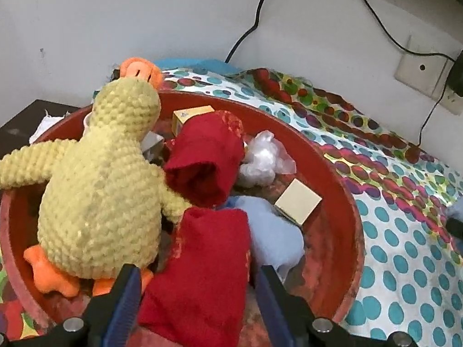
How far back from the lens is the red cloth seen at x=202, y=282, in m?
Its depth is about 0.167 m.

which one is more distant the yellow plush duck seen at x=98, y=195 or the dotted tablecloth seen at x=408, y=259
The dotted tablecloth, by depth.

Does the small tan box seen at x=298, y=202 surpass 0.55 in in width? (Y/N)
Y.

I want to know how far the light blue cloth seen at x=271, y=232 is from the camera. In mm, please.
About 204 mm.

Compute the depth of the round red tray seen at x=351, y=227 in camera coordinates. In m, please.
I'd estimate 0.230 m.

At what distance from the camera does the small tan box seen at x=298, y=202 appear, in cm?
Roughly 21.0 cm.

